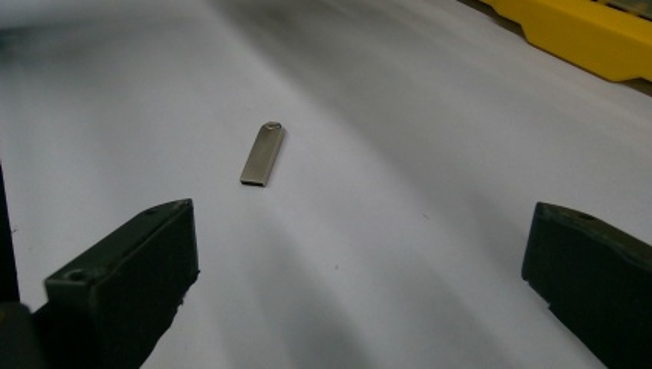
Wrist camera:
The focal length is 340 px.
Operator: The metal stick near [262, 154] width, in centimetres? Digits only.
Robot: 1.4
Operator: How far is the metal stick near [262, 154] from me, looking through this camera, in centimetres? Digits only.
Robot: 16.8
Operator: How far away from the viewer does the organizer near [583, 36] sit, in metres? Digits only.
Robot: 0.168
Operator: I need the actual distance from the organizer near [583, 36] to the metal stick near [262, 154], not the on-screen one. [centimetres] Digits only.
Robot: 17.3
